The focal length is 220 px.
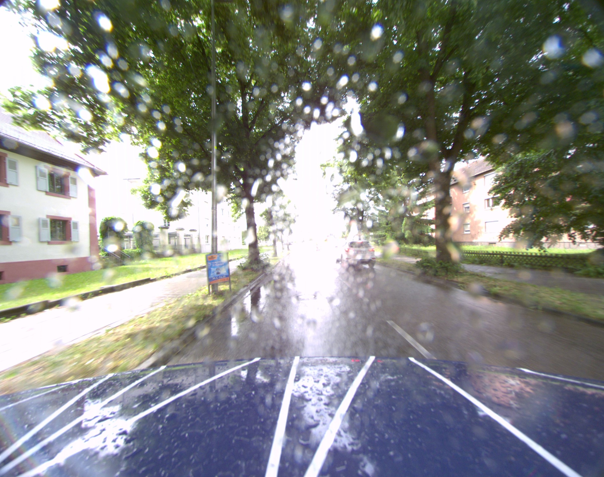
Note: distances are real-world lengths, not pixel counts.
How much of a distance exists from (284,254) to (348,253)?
1838 centimetres

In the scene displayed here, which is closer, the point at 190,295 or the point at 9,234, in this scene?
the point at 190,295

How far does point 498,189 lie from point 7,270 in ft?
91.0

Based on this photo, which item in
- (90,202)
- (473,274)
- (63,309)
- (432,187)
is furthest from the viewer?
(90,202)

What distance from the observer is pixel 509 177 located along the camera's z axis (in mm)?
12837

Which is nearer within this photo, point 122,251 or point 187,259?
point 122,251

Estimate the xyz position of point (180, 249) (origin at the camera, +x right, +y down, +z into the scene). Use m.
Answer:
(-15.35, 1.38, 27.74)

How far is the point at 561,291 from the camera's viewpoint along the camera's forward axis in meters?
6.50

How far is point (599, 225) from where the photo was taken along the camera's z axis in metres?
8.32

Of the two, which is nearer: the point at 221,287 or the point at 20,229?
the point at 221,287

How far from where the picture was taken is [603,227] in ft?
27.1

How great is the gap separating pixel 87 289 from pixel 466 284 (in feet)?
45.1

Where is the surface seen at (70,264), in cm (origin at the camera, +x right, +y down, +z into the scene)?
(-1506, 170, 1414)

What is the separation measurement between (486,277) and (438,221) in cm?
276

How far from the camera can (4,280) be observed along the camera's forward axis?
10884mm

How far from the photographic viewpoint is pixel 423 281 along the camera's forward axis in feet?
29.8

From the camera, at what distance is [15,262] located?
11408 millimetres

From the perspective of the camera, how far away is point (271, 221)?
22.4 m

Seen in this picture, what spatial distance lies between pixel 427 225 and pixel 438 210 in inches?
966

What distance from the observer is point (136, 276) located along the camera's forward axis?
36.6 ft

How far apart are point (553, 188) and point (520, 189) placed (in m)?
1.95

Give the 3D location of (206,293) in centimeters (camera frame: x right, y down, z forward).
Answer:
(-315, 182, 723)

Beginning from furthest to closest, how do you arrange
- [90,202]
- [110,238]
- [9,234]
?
1. [110,238]
2. [90,202]
3. [9,234]
